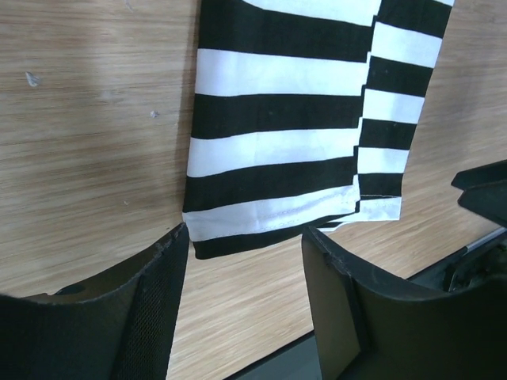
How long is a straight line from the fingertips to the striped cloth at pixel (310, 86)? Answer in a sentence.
The separation between the fingertips and the striped cloth at pixel (310, 86) measures 3.4 in.
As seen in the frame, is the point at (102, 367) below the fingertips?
Yes.
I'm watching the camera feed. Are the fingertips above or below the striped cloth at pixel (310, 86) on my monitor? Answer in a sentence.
The fingertips appear below the striped cloth at pixel (310, 86) in the picture.
